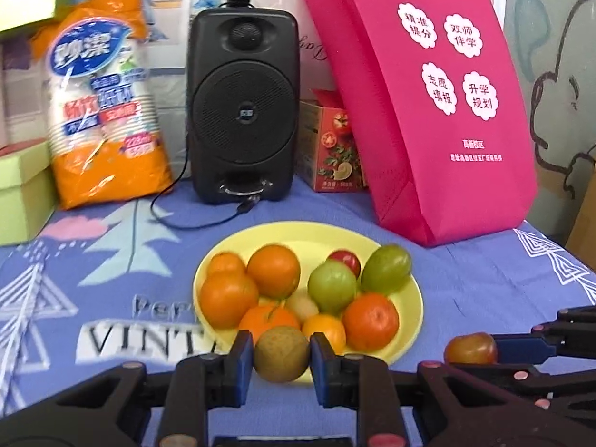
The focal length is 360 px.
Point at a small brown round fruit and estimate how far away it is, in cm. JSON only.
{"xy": [281, 353], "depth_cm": 13.5}
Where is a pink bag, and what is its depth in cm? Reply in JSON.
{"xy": [425, 98], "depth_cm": 36.1}
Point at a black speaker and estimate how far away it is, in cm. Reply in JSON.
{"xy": [244, 112], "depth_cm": 36.6}
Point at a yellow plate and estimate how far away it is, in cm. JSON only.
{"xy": [411, 295], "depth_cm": 28.5}
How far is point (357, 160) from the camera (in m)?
0.445
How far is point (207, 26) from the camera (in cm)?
31.4
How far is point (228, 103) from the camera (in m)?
0.357
